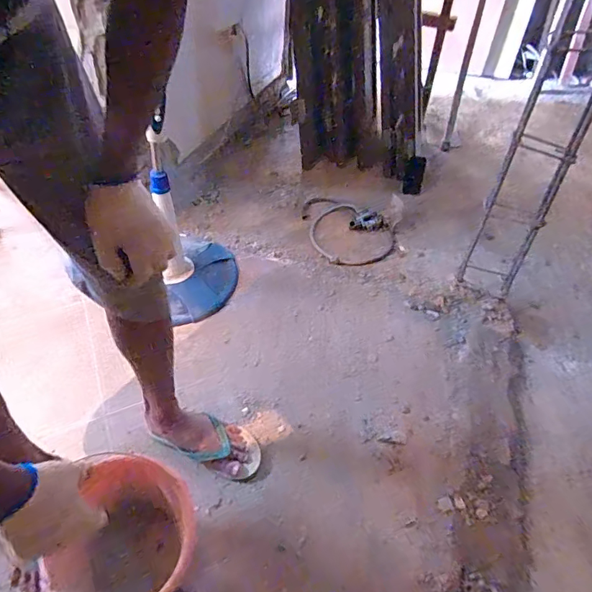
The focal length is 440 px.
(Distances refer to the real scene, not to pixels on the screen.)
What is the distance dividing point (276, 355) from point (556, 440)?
0.734 m

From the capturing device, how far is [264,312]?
137.4 cm

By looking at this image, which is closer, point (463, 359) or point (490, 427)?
point (490, 427)

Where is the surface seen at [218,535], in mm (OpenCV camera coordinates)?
(-155, 473, 891)

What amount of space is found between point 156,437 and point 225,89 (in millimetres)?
1767

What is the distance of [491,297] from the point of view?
1369 millimetres

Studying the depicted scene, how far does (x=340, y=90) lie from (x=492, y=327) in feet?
4.679

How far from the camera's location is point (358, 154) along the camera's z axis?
6.945 feet

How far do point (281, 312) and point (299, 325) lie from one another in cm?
7.8

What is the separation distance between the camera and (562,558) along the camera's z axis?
0.923 meters

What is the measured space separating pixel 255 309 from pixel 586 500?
3.125 feet

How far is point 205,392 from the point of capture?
1.106m

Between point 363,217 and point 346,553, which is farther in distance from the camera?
point 363,217

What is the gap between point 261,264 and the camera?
5.154ft

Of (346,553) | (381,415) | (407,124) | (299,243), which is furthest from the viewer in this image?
(407,124)

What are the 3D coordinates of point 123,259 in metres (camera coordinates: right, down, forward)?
(-0.238, -0.052, 0.597)

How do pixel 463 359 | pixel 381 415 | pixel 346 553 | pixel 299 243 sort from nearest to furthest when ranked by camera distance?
pixel 346 553, pixel 381 415, pixel 463 359, pixel 299 243

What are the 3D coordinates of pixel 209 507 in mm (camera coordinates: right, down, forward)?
(-181, 435, 923)

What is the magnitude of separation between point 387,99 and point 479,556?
1898 millimetres

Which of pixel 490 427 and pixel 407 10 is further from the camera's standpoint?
pixel 407 10

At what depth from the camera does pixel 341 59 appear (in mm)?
2053

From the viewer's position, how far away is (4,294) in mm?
1476

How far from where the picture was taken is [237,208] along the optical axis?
1.846 m
